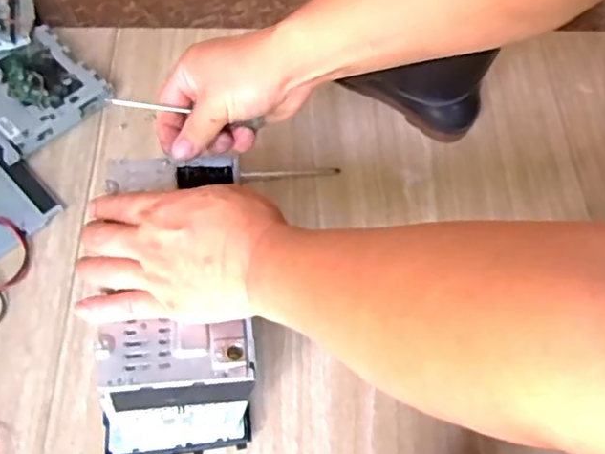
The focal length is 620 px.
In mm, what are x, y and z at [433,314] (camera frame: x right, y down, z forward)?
(45, 30, 211)

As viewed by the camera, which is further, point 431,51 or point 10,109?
point 10,109

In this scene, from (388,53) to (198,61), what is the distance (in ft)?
0.449

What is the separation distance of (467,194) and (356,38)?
34.1cm

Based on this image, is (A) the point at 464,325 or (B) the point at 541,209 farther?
(B) the point at 541,209

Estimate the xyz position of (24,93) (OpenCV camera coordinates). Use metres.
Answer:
(-0.318, -0.154, 0.725)

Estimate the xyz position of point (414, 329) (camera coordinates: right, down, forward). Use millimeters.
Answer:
(40, 36, 220)

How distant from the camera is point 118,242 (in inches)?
16.19

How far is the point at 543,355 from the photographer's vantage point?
0.173 meters

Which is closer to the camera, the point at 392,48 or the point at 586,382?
the point at 586,382

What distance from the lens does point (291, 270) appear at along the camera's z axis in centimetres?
32.2

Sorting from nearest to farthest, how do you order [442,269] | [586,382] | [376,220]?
[586,382] → [442,269] → [376,220]

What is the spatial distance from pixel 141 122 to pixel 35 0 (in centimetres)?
25.1

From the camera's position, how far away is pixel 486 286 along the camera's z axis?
0.196 meters

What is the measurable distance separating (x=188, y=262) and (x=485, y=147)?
0.461m

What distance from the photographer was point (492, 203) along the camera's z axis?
69.8cm

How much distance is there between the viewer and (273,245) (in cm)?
35.4

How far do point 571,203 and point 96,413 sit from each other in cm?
54.8

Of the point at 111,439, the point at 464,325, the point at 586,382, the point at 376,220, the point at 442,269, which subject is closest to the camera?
the point at 586,382

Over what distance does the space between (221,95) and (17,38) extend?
18.09 inches

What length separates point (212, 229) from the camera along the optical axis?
1.268 ft

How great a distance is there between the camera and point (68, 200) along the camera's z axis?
698 millimetres

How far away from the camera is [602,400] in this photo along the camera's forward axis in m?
0.162
